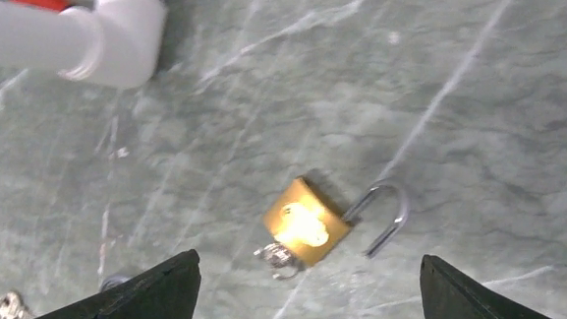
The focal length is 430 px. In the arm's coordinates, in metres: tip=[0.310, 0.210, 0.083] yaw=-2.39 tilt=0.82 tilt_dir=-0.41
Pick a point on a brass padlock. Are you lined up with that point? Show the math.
Brass padlock: pixel (306, 223)
Where the gripper would land if lowered straight down: (369, 227)
Gap right in the picture ≈ -0.029 m
Gap up in the picture ≈ 0.003 m
Picture right, in the arm's axes = (cos(yaw), sin(yaw)) = (cos(-2.39), sin(-2.39)) = (-0.731, -0.683)
Picture up, in the arm's axes = (-sin(yaw), cos(yaw)) = (0.683, -0.731)
Move = gap right * picture right + gap up * picture up = -0.029 * (-0.731, -0.683) + 0.003 * (0.683, -0.731) = (0.023, 0.018) m
Goal = tip + move = (0.310, 0.210) + (0.023, 0.018) = (0.333, 0.228) m
Distance to move = sqrt(0.023^2 + 0.018^2) = 0.029 m
Lined up (within 0.02 m)? 0.029 >= 0.02, so no
